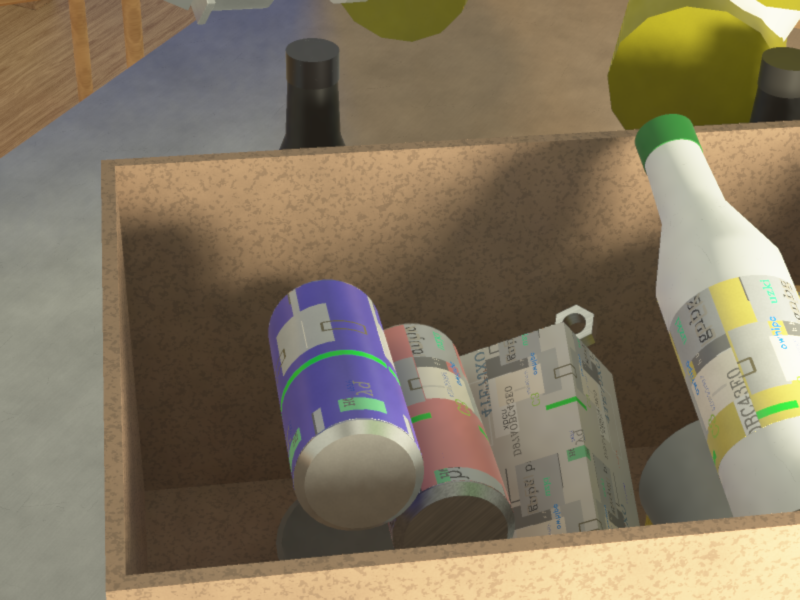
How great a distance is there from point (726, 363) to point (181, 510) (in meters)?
0.359

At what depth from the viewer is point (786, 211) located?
85.9 cm

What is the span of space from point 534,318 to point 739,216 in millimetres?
182

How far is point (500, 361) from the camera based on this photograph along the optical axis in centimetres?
77.2

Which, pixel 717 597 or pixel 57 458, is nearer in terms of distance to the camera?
pixel 717 597

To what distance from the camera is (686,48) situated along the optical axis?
930 mm

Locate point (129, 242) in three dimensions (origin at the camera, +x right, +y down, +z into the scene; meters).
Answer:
(-0.140, -0.030, 0.802)

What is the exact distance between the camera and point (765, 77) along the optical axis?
869 millimetres

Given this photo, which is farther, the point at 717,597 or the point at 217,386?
the point at 217,386

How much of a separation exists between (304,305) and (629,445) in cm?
31.1

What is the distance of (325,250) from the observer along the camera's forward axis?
2.706 feet

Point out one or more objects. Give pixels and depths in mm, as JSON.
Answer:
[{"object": "bottle", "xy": [727, 323], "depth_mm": 672}]

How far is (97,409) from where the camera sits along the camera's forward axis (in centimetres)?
96.4

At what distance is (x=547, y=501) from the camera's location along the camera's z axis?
0.725 metres

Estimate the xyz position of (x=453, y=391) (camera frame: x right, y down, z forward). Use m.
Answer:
(0.024, 0.042, 0.709)

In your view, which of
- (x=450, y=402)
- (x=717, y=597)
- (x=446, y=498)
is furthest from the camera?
(x=450, y=402)

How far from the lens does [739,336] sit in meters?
0.666

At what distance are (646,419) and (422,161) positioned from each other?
0.774 ft
